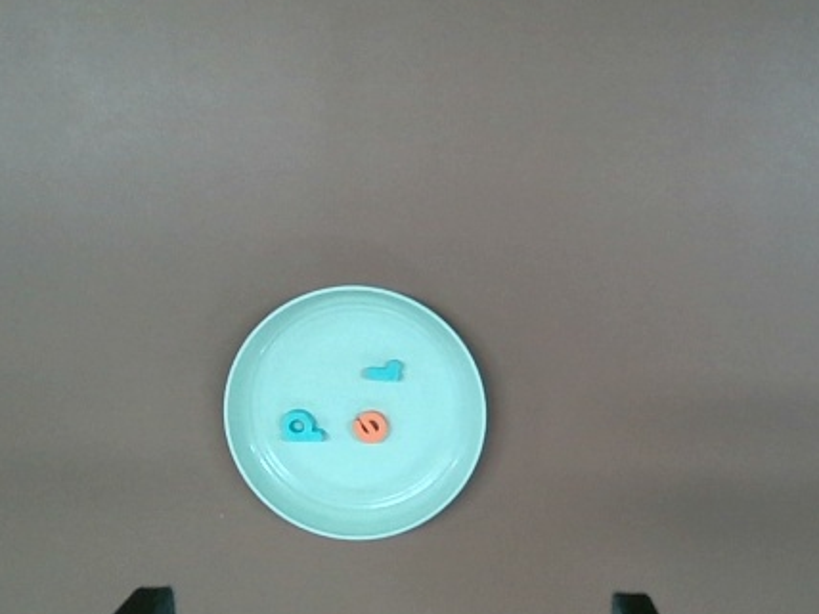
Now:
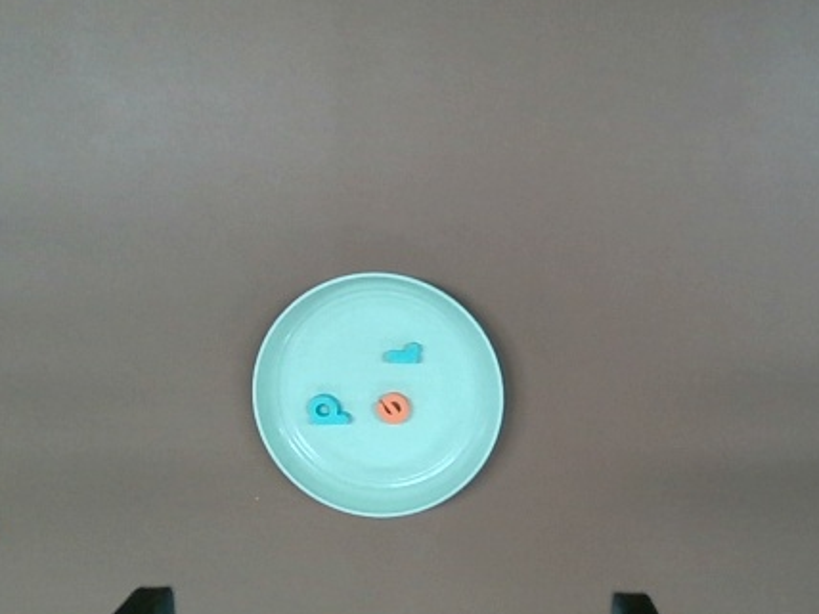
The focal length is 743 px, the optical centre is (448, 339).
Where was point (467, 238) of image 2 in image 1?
[456, 254]
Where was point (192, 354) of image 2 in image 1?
[160, 362]
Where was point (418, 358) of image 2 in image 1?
[398, 376]
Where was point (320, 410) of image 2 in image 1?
[294, 426]
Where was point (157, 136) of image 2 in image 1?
[135, 132]
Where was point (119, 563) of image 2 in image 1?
[70, 580]
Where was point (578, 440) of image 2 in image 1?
[559, 466]
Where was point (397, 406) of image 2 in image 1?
[374, 425]
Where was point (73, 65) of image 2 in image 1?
[48, 52]
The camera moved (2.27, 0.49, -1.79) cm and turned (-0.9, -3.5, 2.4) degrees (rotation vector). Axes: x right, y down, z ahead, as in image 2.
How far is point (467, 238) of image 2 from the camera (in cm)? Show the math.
In image 1: (456, 254)
Lens distortion: small
With the camera's turn undone = (456, 254) rotated by (0.9, 3.5, -2.4) degrees = (498, 241)
Disparity in x = 498 - 467 = 31 px
Pixels from centre = 498 - 448 = 50 px
Depth = (focal length × move right - pixels from centre × move ahead) / disparity = (743 × 2.27 - 50 × (-1.79)) / 31 = (1686.61 - (-89.5)) / 31 = 1776.11 / 31 = 57.3 cm
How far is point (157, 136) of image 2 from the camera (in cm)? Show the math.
In image 1: (135, 132)
Lens distortion: small
With the camera's turn undone = (135, 132) rotated by (0.9, 3.5, -2.4) degrees = (178, 137)
Disparity in x = 178 - 157 = 21 px
Pixels from centre = 178 - 448 = -270 px
Depth = (focal length × move right - pixels from centre × move ahead) / disparity = (743 × 2.27 - (-270) × (-1.79)) / 21 = (1686.61 - 483.3) / 21 = 1203.31 / 21 = 57.3 cm
